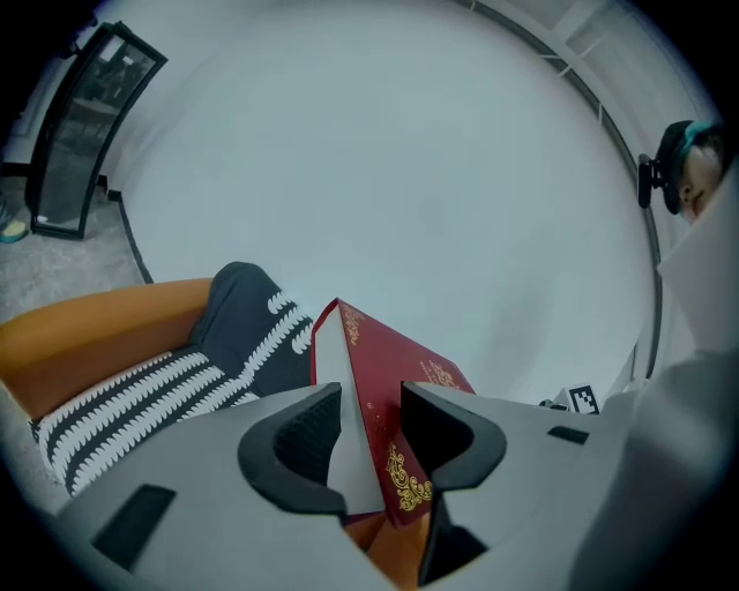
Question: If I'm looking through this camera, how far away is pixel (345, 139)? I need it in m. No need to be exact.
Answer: about 0.46 m

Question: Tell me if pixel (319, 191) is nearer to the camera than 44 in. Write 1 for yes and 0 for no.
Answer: 1

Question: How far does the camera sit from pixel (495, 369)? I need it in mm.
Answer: about 574 mm

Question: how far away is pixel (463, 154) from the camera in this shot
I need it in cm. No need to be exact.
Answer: about 45 cm

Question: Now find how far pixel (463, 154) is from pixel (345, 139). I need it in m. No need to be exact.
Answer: about 0.40 m

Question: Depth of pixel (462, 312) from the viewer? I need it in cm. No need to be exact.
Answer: about 54 cm

